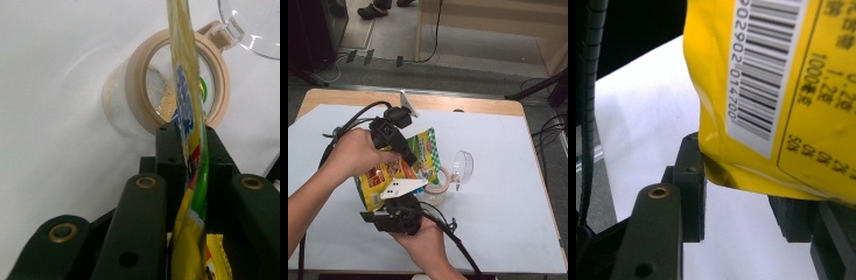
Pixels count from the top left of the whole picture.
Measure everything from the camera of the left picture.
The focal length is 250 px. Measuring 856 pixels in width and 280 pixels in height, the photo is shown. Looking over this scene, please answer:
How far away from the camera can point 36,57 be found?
0.755ft

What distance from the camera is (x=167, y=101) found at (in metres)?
0.274

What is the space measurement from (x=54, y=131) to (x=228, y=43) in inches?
6.53

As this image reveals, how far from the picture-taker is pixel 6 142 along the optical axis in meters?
0.225

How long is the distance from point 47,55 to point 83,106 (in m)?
0.055

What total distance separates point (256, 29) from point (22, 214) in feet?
0.788

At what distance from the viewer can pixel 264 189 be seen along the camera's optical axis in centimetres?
7.0

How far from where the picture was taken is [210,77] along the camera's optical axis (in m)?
0.195

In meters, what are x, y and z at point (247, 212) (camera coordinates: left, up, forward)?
(-0.027, -0.018, 0.061)

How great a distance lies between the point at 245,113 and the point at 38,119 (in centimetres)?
24.0

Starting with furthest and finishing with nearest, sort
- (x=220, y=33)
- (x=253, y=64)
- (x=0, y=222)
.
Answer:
1. (x=253, y=64)
2. (x=0, y=222)
3. (x=220, y=33)

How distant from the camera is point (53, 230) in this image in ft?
0.200

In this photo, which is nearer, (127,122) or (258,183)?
(258,183)

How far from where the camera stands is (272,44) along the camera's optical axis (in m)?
0.166

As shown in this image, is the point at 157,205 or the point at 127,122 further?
the point at 127,122

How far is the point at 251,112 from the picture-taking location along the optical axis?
12.46 inches

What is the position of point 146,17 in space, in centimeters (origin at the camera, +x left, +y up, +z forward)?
(-0.7, 12.8, 26.3)

